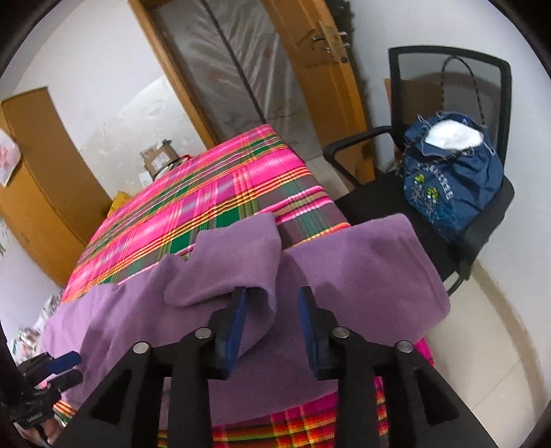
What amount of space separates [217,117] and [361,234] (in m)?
1.666

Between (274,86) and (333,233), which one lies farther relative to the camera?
(274,86)

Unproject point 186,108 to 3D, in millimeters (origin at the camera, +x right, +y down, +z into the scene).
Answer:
(-564, -820, 1094)

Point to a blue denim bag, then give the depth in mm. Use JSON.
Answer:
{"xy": [451, 186], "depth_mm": 343}

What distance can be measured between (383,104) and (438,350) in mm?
1157

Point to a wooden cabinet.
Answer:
[38,183]

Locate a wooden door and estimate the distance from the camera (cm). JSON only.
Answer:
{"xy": [327, 79], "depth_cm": 76.6}

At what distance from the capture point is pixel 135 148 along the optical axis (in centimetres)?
119.3

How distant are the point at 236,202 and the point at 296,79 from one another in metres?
1.674

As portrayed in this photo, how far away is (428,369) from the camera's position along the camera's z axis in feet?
0.167

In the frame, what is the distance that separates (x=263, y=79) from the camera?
4.452 feet

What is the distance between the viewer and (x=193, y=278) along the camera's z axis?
18.7 centimetres

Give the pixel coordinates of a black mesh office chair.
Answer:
(420, 83)

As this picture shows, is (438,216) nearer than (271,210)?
No

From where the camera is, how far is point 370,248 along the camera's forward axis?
15.8cm

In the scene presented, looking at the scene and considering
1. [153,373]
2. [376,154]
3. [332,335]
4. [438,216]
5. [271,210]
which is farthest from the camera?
[376,154]

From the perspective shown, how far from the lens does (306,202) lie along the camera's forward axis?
239mm

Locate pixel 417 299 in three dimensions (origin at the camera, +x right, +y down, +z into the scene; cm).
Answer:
(10.6, 4.7, 12.8)

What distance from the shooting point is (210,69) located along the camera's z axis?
1189mm

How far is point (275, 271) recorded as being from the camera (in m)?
0.160

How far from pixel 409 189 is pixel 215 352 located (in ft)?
2.046

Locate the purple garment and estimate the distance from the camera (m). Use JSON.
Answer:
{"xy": [241, 262], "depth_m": 0.177}
